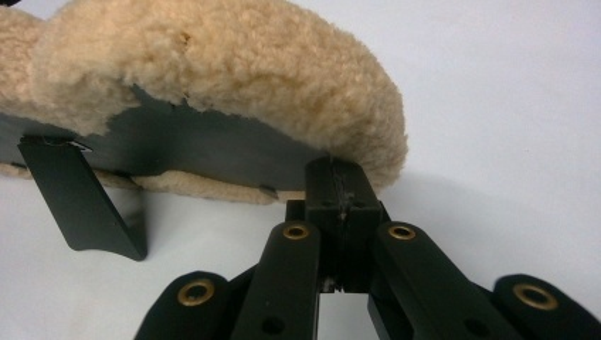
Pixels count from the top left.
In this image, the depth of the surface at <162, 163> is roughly 0.159 meters.
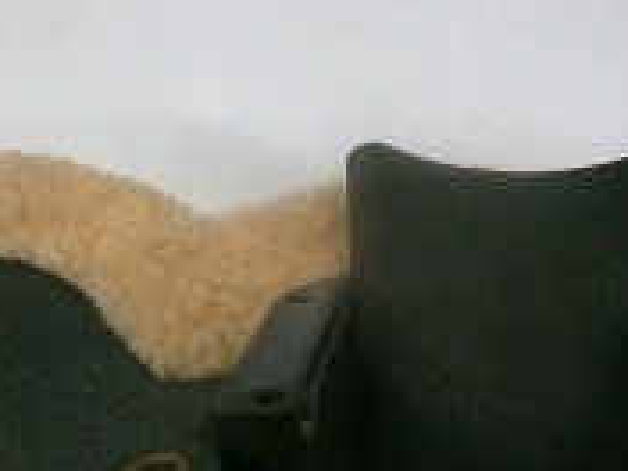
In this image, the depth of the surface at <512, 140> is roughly 0.163 meters.
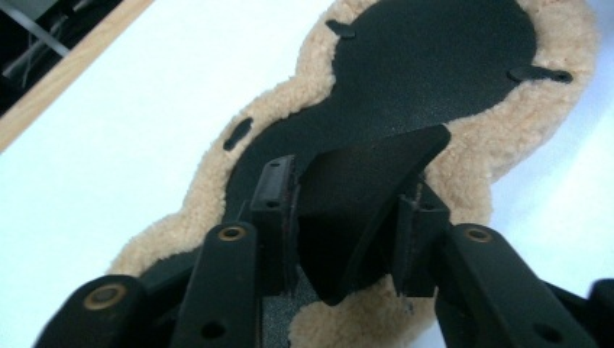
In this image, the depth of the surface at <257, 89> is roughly 0.212 meters.
